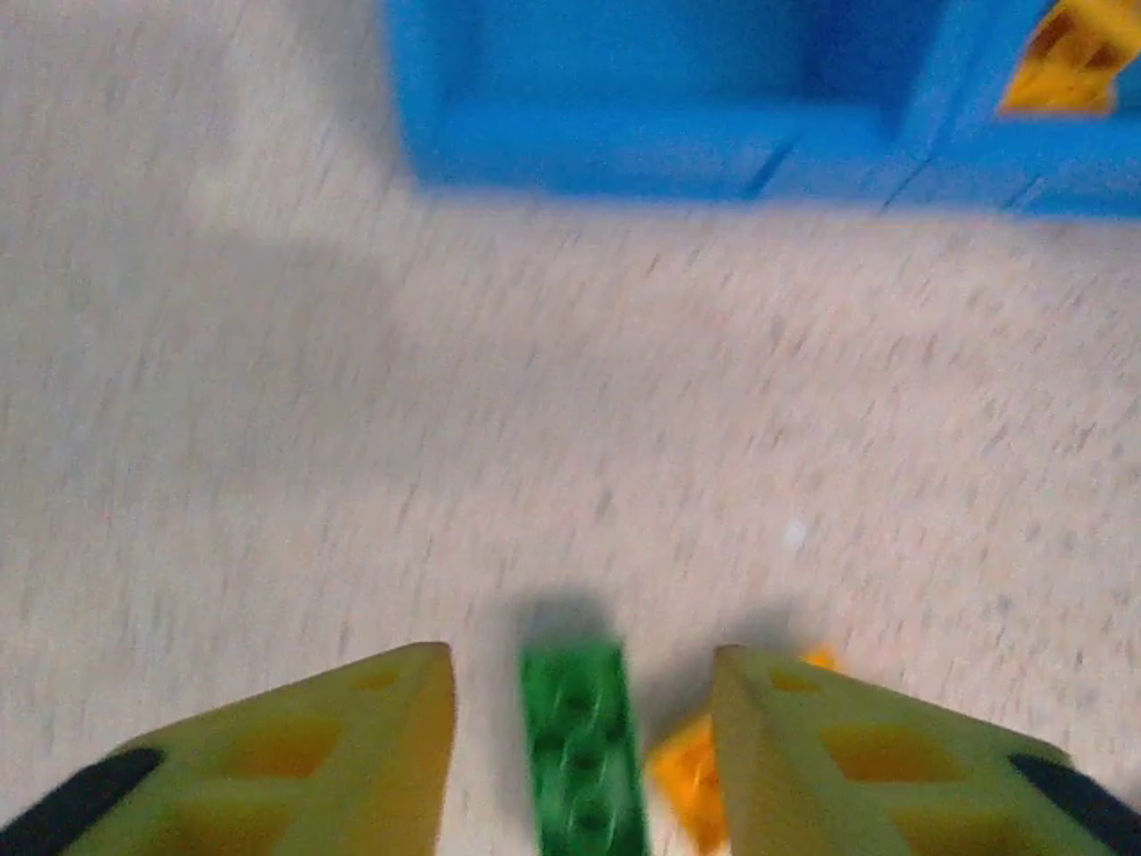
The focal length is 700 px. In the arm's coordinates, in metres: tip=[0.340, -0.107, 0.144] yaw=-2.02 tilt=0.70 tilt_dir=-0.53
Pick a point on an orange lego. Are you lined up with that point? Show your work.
Orange lego: at (687, 776)
Spot straight below the gripper: (553, 628)
Gap right in the image ≈ 0.038 m
Gap up in the image ≈ -0.039 m
Image right, in the arm's axes = (cos(yaw), sin(yaw)) = (cos(-2.02), sin(-2.02)) = (-0.434, -0.901)
Image up, in the arm's axes = (-sin(yaw), cos(yaw)) = (0.901, -0.434)
Move = gap right · image right + gap up · image up = 0.038 · (-0.434, -0.901) + (-0.039) · (0.901, -0.434) = (-0.052, -0.017) m
Goal = tip + move = (0.340, -0.107) + (-0.052, -0.017) = (0.288, -0.124) m
Length of the move = √((-0.052)² + (-0.017)²) = 0.055 m
Lined up (within 0.02 m)? 0.055 ≥ 0.02, so no
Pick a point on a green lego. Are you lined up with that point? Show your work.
Green lego: at (583, 758)
Spot straight below the gripper: (553, 628)
Gap right in the image ≈ 0.008 m
Gap up in the image ≈ -0.035 m
Image right, in the arm's axes = (cos(yaw), sin(yaw)) = (cos(-2.02), sin(-2.02)) = (-0.434, -0.901)
Image up, in the arm's axes = (-sin(yaw), cos(yaw)) = (0.901, -0.434)
Move = gap right · image right + gap up · image up = 0.008 · (-0.434, -0.901) + (-0.035) · (0.901, -0.434) = (-0.035, 0.008) m
Goal = tip + move = (0.340, -0.107) + (-0.035, 0.008) = (0.305, -0.099) m
Length of the move = √((-0.035)² + 0.008²) = 0.036 m
Lined up (within 0.02 m)? 0.036 ≥ 0.02, so no
